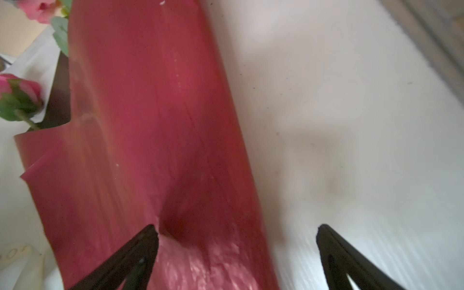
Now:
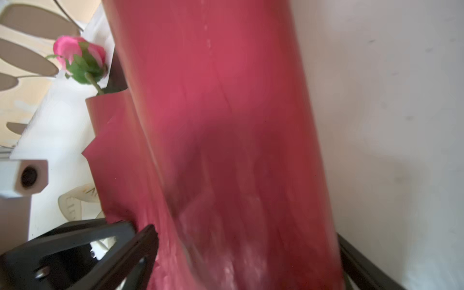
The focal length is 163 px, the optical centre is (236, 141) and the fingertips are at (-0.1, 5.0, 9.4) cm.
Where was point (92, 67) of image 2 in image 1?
[25, 103]
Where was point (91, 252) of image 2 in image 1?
out of view
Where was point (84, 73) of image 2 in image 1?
[15, 110]
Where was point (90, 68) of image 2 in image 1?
[23, 104]
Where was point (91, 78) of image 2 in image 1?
[23, 114]
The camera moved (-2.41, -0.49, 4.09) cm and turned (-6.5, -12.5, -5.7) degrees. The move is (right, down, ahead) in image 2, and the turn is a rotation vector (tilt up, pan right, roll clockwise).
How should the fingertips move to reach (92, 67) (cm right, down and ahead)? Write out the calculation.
Same point in image 1: (25, 103)
Lens distortion: small, but non-square pixels can throw off triangulation
Depth by eye ≈ 21.5 cm
Right of the camera ≈ -19.2 cm
Down from the camera ≈ -9.2 cm
Offset = (right, down, depth) − fingertips = (-19.2, -9.2, 21.5) − (-0.1, 5.0, 9.4) = (-19.1, -14.2, 12.1) cm
Is that point where the fingertips would close? no
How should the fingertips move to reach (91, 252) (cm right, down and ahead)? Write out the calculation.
Same point in image 1: out of view, so can't triangulate
Depth by eye ≈ 16.6 cm
Right of the camera ≈ -14.9 cm
Down from the camera ≈ 10.6 cm
Offset = (right, down, depth) − fingertips = (-14.9, 10.6, 16.6) − (-0.1, 5.0, 9.4) = (-14.8, 5.6, 7.2) cm
Is that point where the fingertips would close? no
